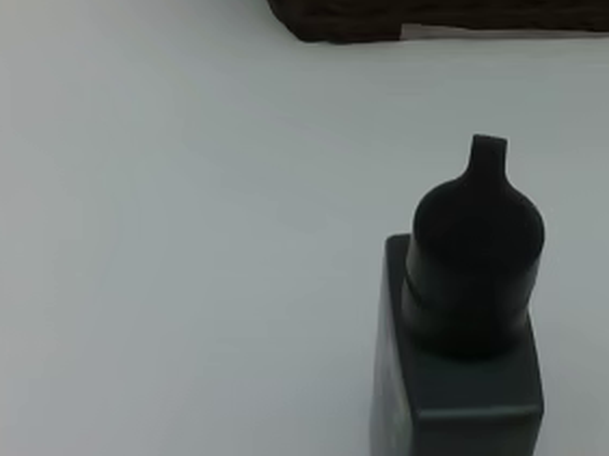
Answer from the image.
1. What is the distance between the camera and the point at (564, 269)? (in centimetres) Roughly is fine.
That's 46 cm.
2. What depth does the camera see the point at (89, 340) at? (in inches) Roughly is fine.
Approximately 17 in.
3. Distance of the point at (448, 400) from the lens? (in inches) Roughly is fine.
Roughly 12 in from the viewpoint.
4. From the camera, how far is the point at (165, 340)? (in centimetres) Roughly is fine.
I'd estimate 44 cm.
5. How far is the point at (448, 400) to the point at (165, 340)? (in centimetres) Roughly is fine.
Somewhere around 17 cm.
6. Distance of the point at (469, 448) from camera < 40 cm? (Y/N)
Y
